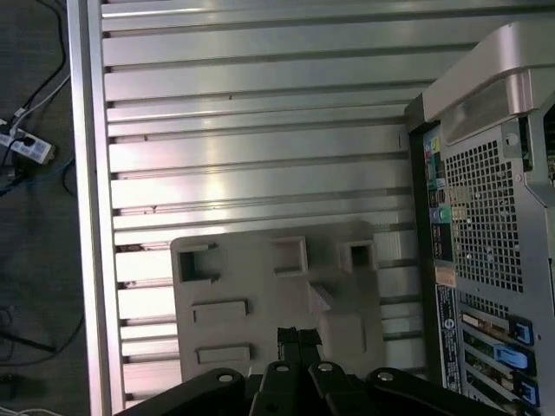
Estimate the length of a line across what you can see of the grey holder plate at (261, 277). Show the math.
True size ≈ 21.6 cm
Opposite edges: (176, 315), (379, 297)
Apparent size = √((379 - 176)² + (315 - 297)²) = 204 px
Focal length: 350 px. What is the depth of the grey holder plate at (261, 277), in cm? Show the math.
Depth = focal length × true size / apparent size = 350 × 21.6 / 204 = 37.1 cm
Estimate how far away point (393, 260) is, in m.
0.375
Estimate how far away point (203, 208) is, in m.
0.374
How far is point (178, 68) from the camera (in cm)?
37.8
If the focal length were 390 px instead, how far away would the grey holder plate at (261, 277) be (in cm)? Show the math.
Depth = focal length × true size / apparent size = 390 × 21.6 / 204 = 41.3 cm
